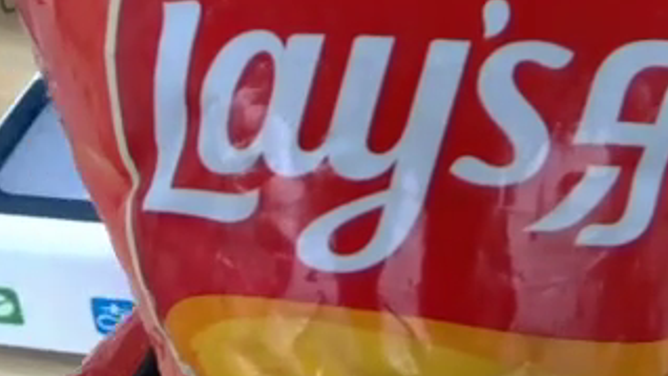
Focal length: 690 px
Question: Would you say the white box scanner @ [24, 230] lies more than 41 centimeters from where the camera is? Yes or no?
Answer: no

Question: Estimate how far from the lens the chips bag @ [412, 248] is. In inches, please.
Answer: approximately 2.3 inches

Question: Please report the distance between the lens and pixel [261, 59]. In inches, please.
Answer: approximately 2.2 inches

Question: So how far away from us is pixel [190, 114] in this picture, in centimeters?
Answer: approximately 5.8 centimeters

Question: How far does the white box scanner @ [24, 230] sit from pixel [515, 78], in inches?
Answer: approximately 8.8 inches

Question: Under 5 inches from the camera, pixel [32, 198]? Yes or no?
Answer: no

